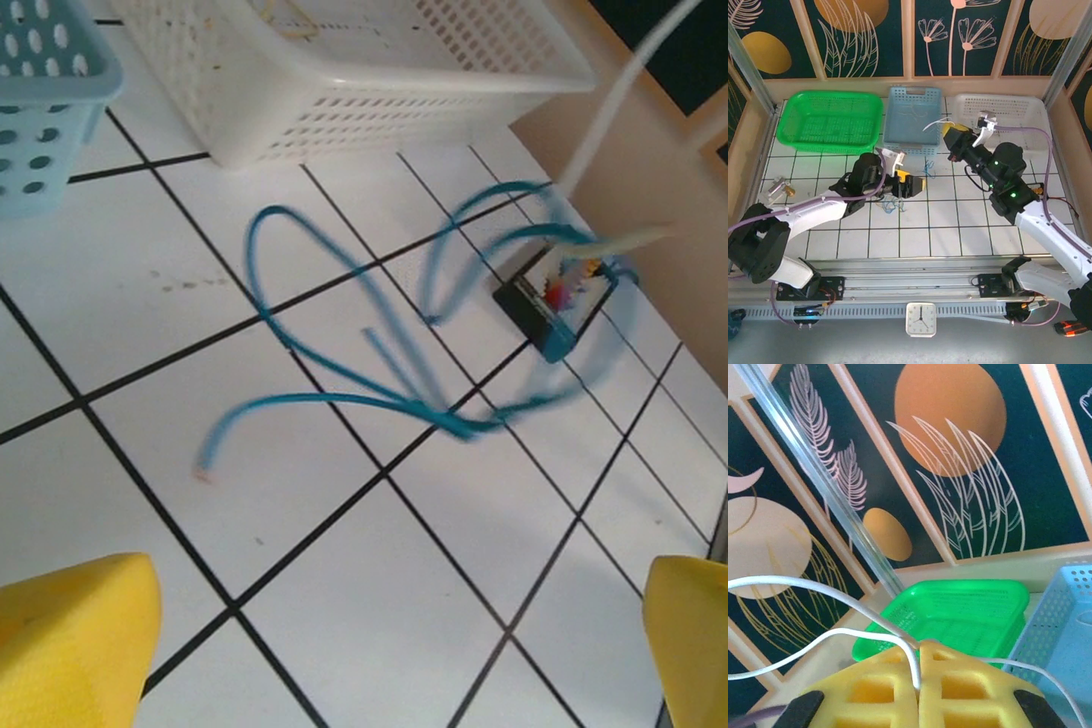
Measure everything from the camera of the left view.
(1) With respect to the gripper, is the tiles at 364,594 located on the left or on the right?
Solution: left
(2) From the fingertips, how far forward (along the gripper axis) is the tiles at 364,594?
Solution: 122 millimetres
